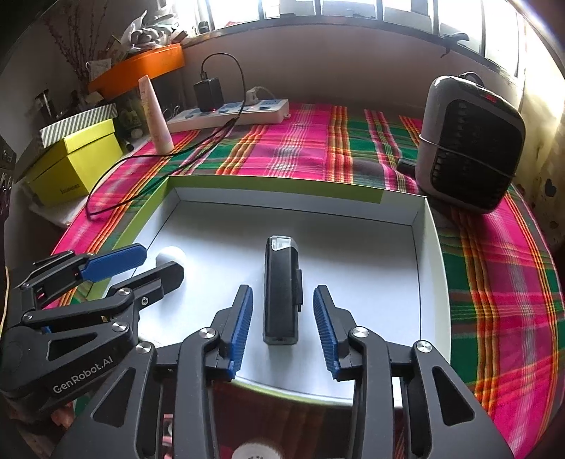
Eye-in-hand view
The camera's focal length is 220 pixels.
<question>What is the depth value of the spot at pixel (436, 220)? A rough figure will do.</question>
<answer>It's about 17 centimeters away.</answer>
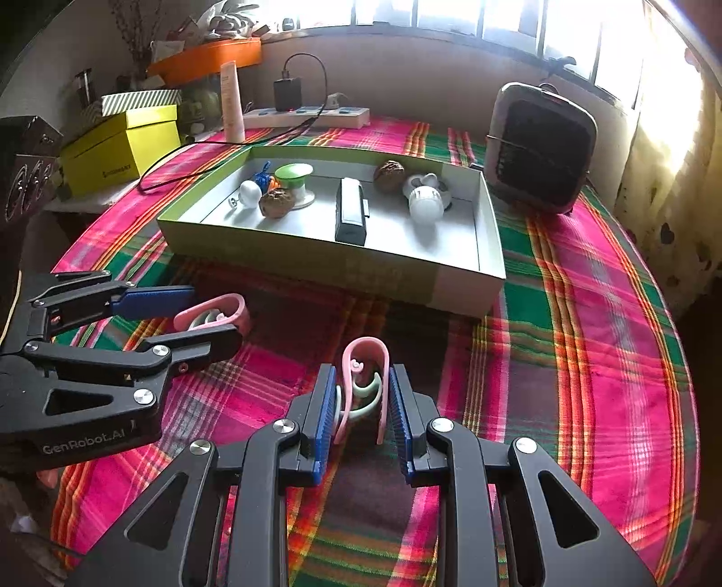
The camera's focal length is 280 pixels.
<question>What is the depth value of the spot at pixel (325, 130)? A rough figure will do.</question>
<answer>It's about 39 centimeters away.</answer>
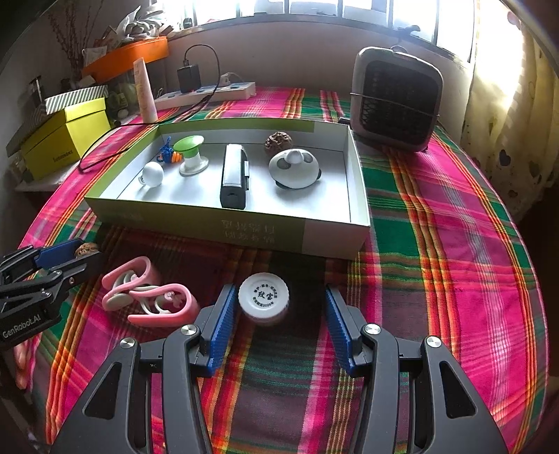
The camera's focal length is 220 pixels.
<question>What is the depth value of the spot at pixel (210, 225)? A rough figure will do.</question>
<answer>It's about 14 centimeters away.</answer>
